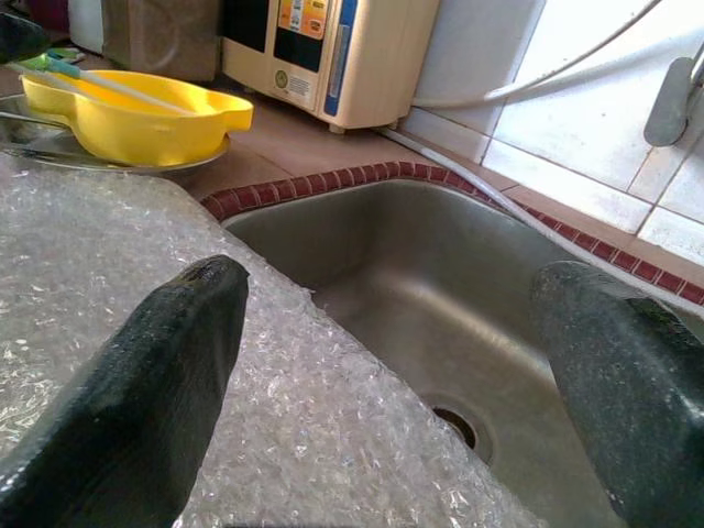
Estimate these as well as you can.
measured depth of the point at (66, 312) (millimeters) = 165
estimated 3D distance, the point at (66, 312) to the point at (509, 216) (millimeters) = 402
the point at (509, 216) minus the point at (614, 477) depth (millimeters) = 383
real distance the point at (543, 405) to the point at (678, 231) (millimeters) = 221
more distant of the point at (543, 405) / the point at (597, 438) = point at (543, 405)
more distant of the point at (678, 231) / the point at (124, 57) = point at (124, 57)
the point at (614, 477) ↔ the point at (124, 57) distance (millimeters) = 614
